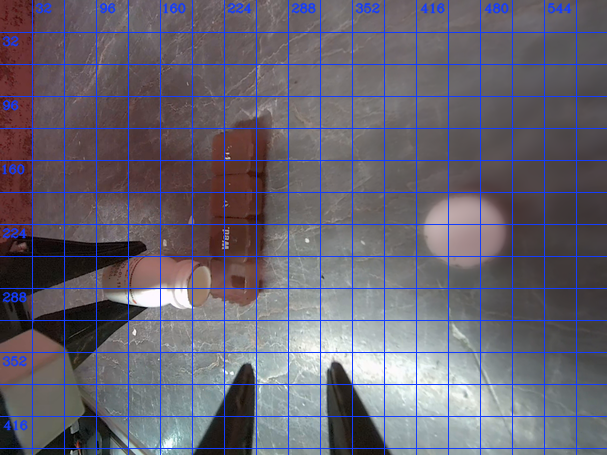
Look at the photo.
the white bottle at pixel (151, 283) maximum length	7.4cm
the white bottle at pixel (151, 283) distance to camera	18.1cm
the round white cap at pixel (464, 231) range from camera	12.8cm
